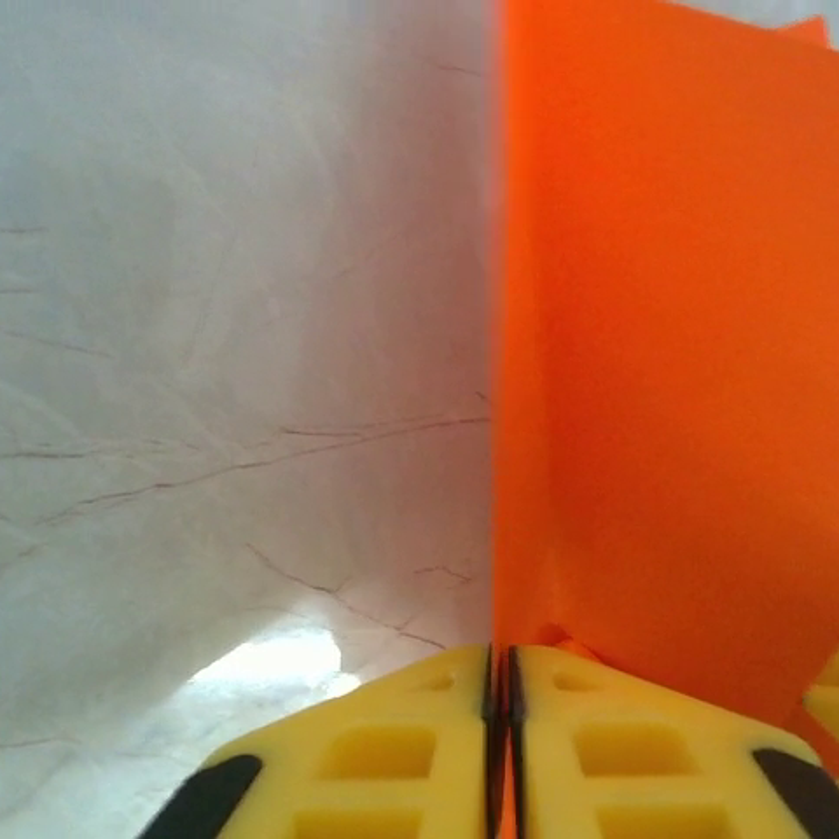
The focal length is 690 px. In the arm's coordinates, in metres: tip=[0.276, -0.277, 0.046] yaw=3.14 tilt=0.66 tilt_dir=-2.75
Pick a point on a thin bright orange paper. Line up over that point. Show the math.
Thin bright orange paper: at (785, 278)
Spot straight below the gripper: (409, 605)
Error right in the picture ≈ 0.048 m
Error up in the picture ≈ 0.052 m
Picture right, in the arm's axes = (cos(yaw), sin(yaw)) = (cos(3.14), sin(3.14)) = (-1.000, 0.002)
Picture up, in the arm's axes = (-sin(yaw), cos(yaw)) = (-0.002, -1.000)
Move = error right · picture right + error up · picture up = 0.048 · (-1.000, 0.002) + 0.052 · (-0.002, -1.000) = (-0.048, -0.052) m
New position = tip + move = (0.276, -0.277) + (-0.048, -0.052) = (0.228, -0.329) m
Length of the move = √((-0.048)² + (-0.052)²) = 0.071 m
Lined up before moving (within 0.02 m)? 0.071 ≥ 0.02, so no
